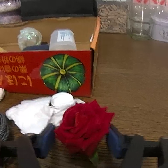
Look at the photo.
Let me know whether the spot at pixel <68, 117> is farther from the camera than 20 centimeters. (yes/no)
No
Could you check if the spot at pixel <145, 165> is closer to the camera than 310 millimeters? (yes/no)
Yes
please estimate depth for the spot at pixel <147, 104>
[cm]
21.5 centimeters.
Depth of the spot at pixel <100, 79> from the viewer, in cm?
Roughly 27.2 centimeters from the viewpoint.
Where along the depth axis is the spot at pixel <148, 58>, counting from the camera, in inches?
13.6 inches.
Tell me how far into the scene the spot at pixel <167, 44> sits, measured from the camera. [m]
The camera is 0.441 meters from the spot at pixel <167, 44>.
